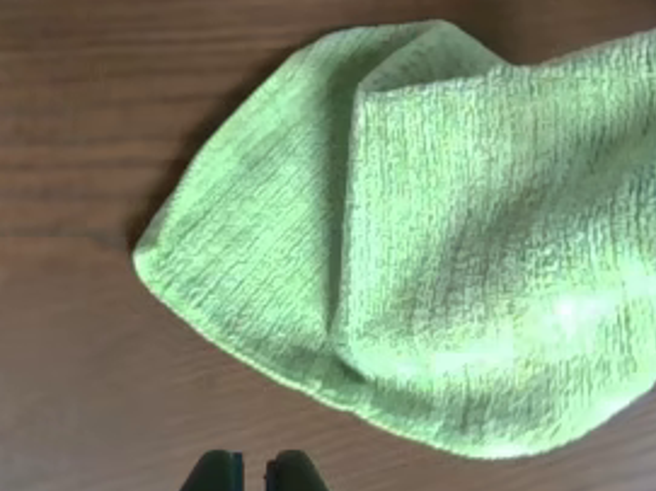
Taking depth into account, what's the distance between point column 323, row 279 and point column 463, row 397?
1: 73 mm 2: 155 mm 3: 35 mm
Answer:
1
What's the distance from my viewpoint to point column 202, row 68?
1: 335 mm 2: 730 mm
Answer:
1
What is the distance between the camera and point column 323, row 279?
1: 207 mm 2: 332 mm
Answer:
2
Looking at this photo, what's the depth of point column 262, row 431?
1: 475 mm 2: 325 mm
Answer:
2
Distance from point column 262, row 431 to point column 202, row 68?
1: 29 mm 2: 51 mm 3: 156 mm 4: 89 mm
Answer:
3
